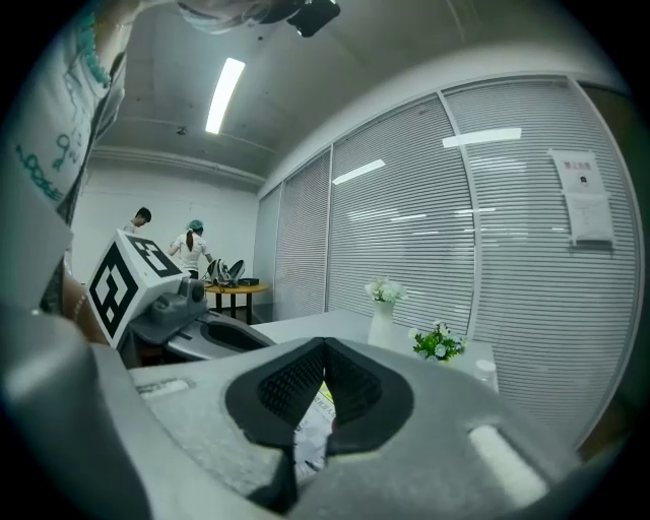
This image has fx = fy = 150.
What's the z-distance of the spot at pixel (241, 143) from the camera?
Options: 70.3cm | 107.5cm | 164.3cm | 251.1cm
251.1cm
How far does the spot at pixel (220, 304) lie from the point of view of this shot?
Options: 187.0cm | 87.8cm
187.0cm
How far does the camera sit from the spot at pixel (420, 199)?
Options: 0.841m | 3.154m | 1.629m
0.841m
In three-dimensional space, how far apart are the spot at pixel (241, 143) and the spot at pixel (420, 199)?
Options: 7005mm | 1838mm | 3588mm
3588mm
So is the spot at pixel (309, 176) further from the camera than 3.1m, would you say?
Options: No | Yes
No
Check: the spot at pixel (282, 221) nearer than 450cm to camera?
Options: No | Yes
Yes
